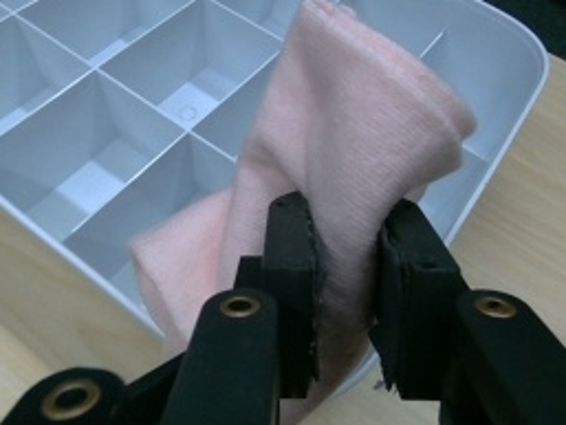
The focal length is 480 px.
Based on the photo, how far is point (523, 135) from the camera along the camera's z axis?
0.314 metres

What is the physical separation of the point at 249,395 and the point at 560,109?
354mm

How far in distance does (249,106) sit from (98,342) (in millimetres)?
142

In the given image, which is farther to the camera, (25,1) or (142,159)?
(25,1)

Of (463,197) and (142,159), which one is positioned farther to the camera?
(142,159)

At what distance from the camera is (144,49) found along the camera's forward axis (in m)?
0.261

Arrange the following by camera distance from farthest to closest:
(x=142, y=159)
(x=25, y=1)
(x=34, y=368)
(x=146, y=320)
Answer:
(x=25, y=1)
(x=142, y=159)
(x=34, y=368)
(x=146, y=320)

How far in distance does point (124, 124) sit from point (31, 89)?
0.239 feet

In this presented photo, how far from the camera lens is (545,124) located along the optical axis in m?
0.321

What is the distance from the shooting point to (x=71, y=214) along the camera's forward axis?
25.9cm

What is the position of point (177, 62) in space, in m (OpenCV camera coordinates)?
(-0.064, -0.091, 0.290)

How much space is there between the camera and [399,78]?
72 millimetres

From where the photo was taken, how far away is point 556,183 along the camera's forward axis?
0.297m

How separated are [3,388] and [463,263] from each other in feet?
0.771

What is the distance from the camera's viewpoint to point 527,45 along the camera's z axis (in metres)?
0.244

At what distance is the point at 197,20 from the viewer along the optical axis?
0.925 ft

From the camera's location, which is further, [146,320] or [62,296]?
[62,296]

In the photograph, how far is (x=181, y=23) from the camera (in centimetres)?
27.3

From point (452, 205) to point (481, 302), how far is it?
201 mm

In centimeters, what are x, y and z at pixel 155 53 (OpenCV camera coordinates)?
(-7.2, -9.0, 27.0)

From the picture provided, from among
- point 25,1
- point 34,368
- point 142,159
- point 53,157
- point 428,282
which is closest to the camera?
point 428,282

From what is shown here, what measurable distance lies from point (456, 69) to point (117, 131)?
204 mm

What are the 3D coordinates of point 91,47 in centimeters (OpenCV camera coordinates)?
(-12.3, -10.7, 30.9)
